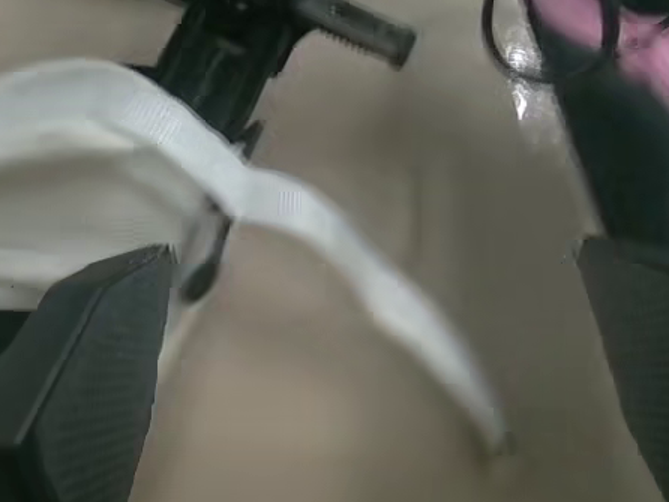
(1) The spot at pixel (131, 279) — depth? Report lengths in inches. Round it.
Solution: 3in
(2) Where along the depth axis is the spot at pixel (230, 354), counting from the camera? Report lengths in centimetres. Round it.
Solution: 19cm
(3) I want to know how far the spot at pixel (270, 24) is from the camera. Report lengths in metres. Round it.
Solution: 0.20m
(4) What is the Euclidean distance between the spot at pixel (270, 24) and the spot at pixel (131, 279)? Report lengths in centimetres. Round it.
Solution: 15cm
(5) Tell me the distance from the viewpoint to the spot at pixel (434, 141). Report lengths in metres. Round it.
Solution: 0.30m
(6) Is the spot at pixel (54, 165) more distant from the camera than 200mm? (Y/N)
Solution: N
